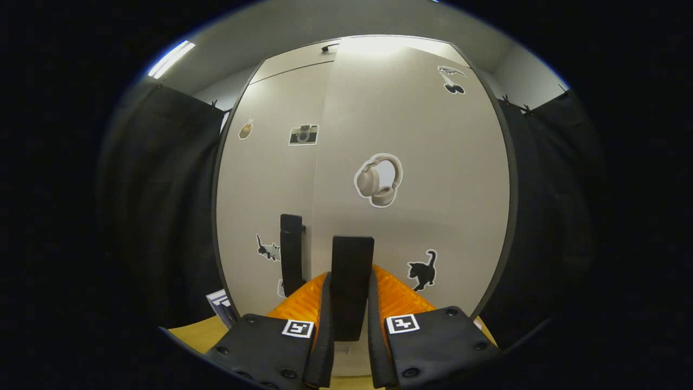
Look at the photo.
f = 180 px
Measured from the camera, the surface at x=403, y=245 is 6.7 inches away.
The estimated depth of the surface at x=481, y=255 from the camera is 6.1 inches.
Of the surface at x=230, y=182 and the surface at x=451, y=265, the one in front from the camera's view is the surface at x=451, y=265.
